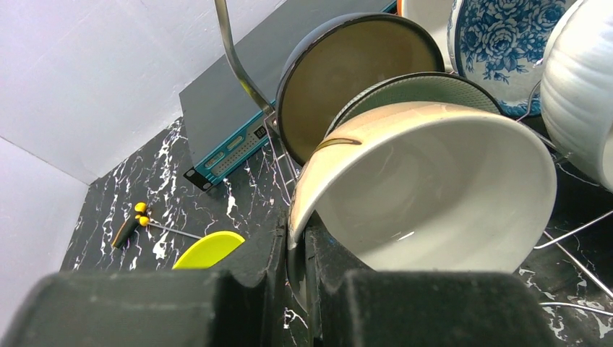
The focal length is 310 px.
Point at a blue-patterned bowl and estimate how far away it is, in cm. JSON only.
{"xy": [499, 29], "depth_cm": 21.8}
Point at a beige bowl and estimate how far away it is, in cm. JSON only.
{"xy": [426, 184], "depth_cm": 16.3}
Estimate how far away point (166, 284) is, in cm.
3.3
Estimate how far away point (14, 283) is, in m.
0.497
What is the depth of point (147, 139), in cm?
71.1
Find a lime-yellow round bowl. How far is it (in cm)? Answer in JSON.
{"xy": [220, 242], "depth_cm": 30.1}
